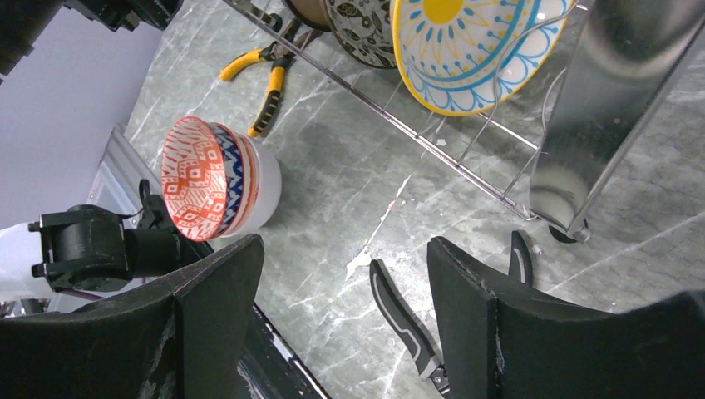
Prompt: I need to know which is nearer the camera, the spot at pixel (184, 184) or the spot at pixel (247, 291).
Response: the spot at pixel (247, 291)

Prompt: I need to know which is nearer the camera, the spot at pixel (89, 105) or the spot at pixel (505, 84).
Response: the spot at pixel (505, 84)

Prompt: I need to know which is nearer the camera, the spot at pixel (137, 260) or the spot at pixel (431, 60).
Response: the spot at pixel (431, 60)

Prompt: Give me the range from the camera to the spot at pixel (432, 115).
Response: 31.2 centimetres

